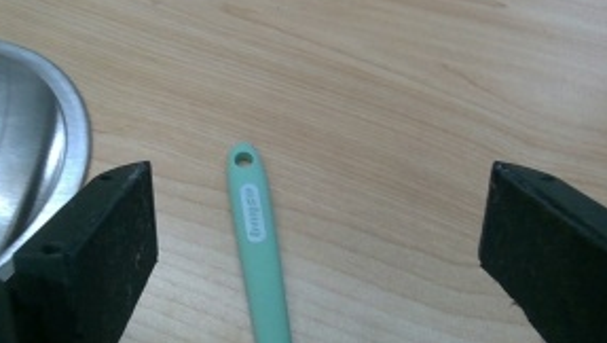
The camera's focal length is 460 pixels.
**Question:** Which one is more in the foreground, the surface at column 149, row 329 or the surface at column 104, row 104?
**Answer:** The surface at column 149, row 329.

**Question:** Is the camera more than 4 centimetres away from the surface at column 136, row 195? (yes/no)
**Answer:** Yes.

**Question:** How do the surface at column 151, row 318 and the surface at column 94, row 142 compare, which is closer to the camera?
**Answer:** The surface at column 151, row 318.

**Question:** Estimate the true distance between the surface at column 455, row 244 and the surface at column 136, row 195.
**Answer:** Around 13.0 centimetres.

**Question:** The surface at column 455, row 244 — depth?
**Answer:** Around 17.9 centimetres.

**Question:** I want to know how far the surface at column 333, row 255 is from the camera.
**Answer:** Around 17.3 centimetres.

